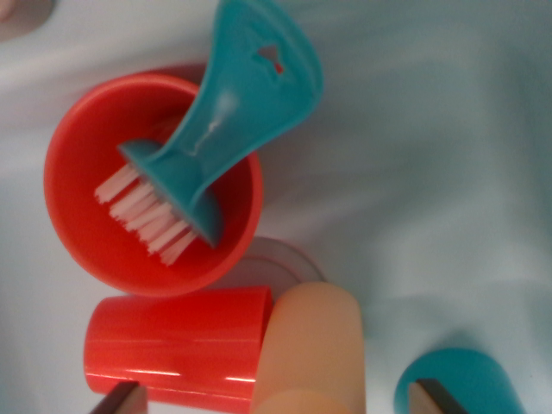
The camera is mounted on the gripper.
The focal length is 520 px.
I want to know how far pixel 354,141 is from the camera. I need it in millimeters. 171 mm
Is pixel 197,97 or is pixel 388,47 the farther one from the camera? Pixel 388,47
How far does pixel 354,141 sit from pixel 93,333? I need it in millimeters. 100 mm
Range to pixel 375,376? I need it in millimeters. 184 mm
